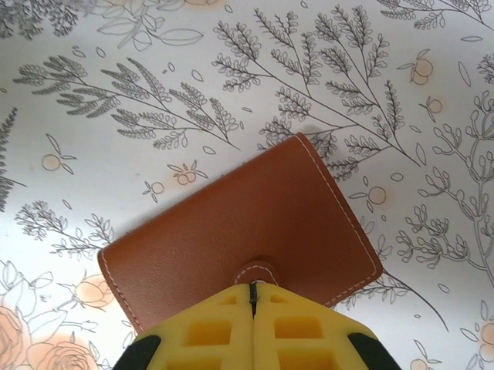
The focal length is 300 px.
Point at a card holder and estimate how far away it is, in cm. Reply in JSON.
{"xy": [231, 231], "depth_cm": 13.0}
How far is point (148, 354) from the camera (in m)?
0.057
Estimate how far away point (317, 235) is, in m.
0.130
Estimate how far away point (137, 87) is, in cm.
14.5
